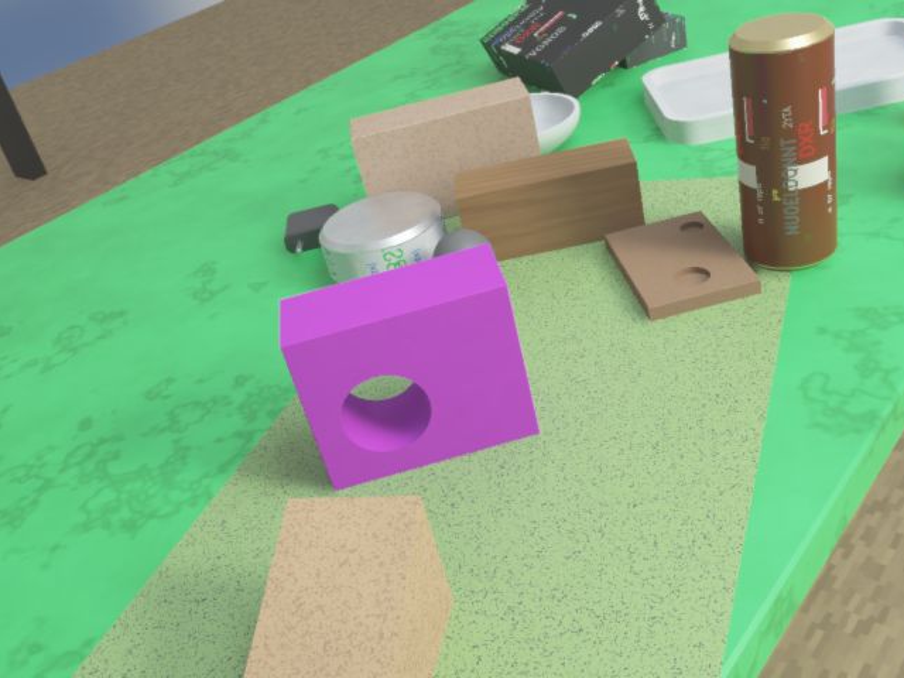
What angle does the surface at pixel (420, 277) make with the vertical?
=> 90 deg
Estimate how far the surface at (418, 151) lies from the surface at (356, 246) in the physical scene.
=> 10.1 cm
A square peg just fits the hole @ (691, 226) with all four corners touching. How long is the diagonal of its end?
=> 1.5 cm
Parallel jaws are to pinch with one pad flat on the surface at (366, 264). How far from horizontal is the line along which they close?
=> 0 deg
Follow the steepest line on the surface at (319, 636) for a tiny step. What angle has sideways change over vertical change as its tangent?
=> 70 deg
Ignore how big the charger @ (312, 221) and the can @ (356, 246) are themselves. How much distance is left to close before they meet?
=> 1.5 cm
